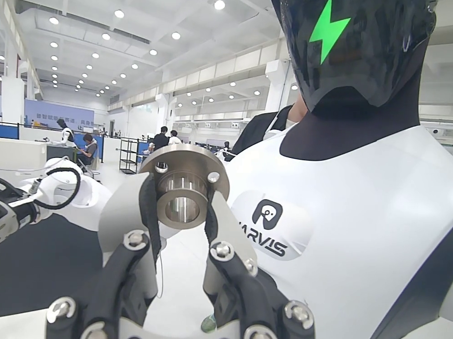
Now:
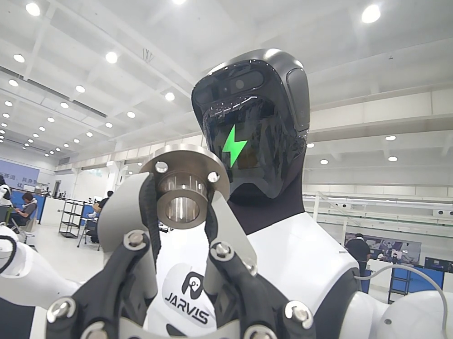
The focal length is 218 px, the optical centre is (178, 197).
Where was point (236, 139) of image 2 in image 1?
[332, 18]
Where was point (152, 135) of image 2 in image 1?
[201, 58]
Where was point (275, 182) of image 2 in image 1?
[386, 81]
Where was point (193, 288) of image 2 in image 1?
[267, 218]
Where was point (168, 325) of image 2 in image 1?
hidden
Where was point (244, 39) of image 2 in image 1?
out of view
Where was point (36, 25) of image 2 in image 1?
out of view
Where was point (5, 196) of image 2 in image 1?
[69, 139]
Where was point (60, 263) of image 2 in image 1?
hidden
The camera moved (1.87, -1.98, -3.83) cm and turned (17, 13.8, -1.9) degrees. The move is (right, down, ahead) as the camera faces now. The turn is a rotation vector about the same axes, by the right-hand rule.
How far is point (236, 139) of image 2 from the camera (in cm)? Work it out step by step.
Same point in image 1: (332, 18)
Lens distortion: too large to triangulate
Depth by eye ≈ 32.9 cm
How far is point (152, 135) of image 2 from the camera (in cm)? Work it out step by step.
Same point in image 1: (201, 58)
Lens distortion: small
Without the rotation = (201, 58) rotated by (-17, -13.8, 1.9) degrees = (151, 136)
Parallax in x = 151 - 152 = -1 px, too small to triangulate
Depth by eye ≈ 781.6 cm
